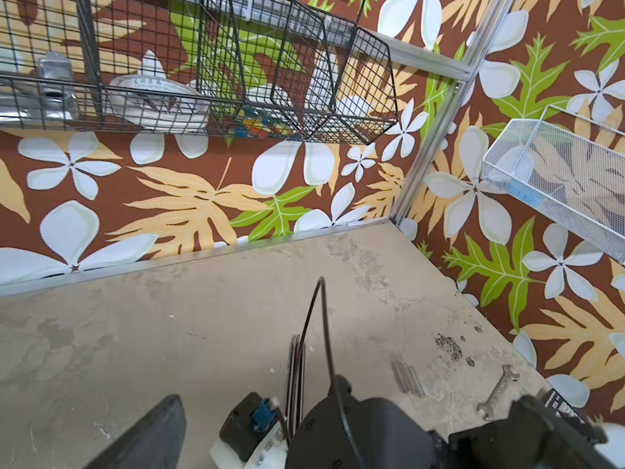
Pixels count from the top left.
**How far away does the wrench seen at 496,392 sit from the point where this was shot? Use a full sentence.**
The distance from the camera to the wrench seen at 496,392 is 555 mm.

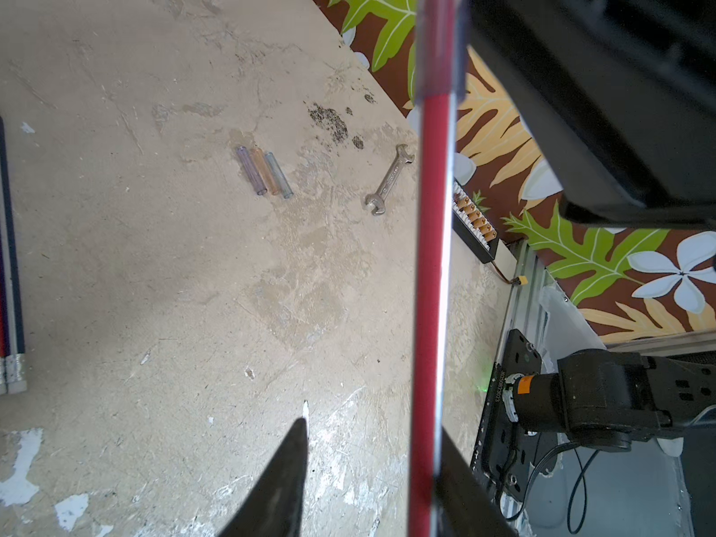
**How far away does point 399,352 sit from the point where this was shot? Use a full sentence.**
The distance from the camera to point 399,352 is 330 mm.

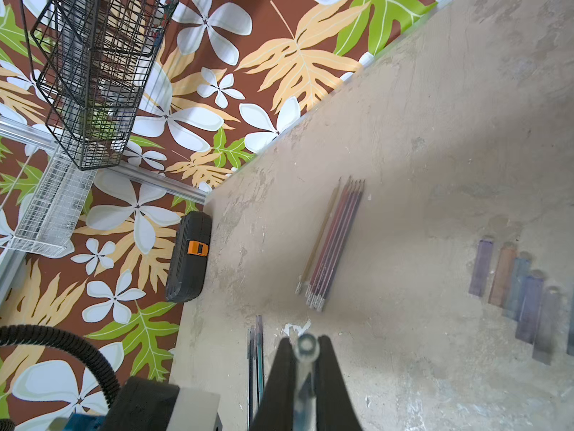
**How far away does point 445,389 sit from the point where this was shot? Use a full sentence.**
The distance from the camera to point 445,389 is 210 mm.

